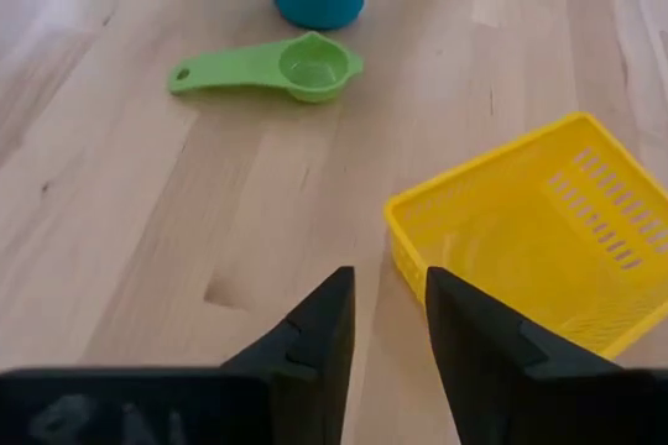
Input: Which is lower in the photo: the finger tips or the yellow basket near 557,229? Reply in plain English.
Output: In the photo, the finger tips appear lower than the yellow basket near 557,229.
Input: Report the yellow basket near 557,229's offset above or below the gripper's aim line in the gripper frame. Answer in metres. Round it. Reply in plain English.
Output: The up/down offset of the yellow basket near 557,229 from the tool axis, in the gripper's own frame, is 0.04 metres down.
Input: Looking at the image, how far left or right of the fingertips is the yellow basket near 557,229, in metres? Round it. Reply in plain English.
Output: For the fingers to line up with the yellow basket near 557,229, the hand should shift 0.12 metres right.
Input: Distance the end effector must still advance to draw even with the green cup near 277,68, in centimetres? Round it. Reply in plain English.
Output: The approach depth from the fingertips to the green cup near 277,68 is about 19 centimetres.
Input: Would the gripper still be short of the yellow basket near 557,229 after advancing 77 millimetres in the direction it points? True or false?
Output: True
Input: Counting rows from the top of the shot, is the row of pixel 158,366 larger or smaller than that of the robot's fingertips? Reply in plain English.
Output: The row number is larger for pixel 158,366.
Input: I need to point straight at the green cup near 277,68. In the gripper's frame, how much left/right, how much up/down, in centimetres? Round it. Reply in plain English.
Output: To line the gripper up with the green cup near 277,68 in its own frame, it should move 7 centimetres left and 6 centimetres up.
